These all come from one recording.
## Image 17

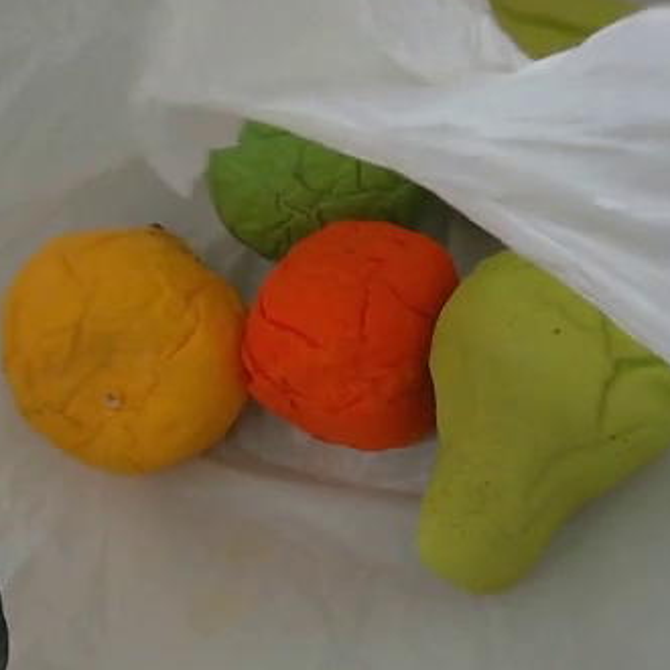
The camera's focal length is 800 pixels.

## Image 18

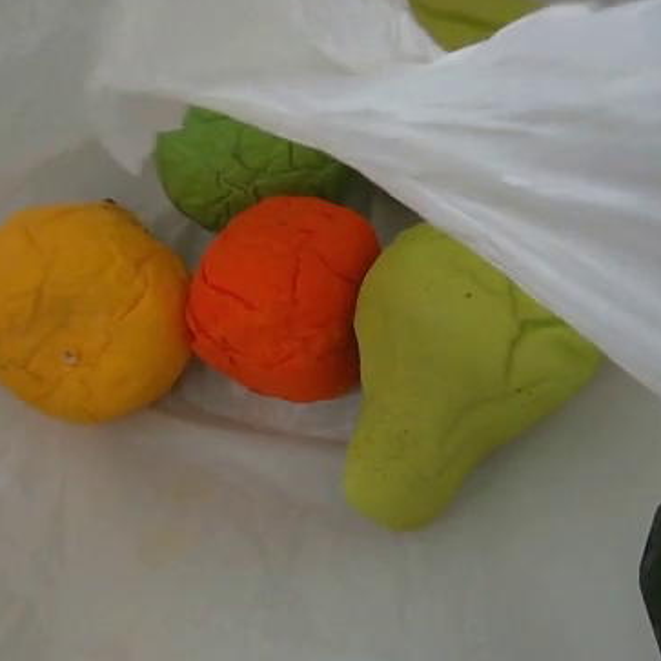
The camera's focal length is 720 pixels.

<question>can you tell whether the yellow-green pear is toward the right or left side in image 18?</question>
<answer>Right</answer>
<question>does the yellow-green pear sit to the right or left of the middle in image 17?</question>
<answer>Right</answer>
